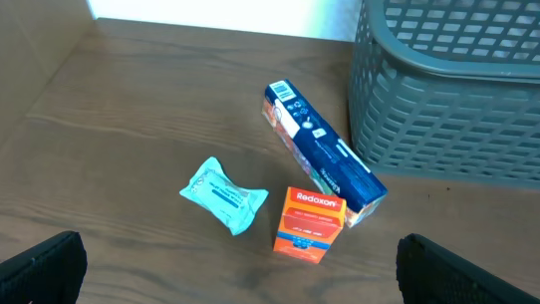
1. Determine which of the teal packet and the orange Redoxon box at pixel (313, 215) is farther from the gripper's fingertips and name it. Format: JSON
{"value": "teal packet"}
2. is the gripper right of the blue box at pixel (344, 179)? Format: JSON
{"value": false}
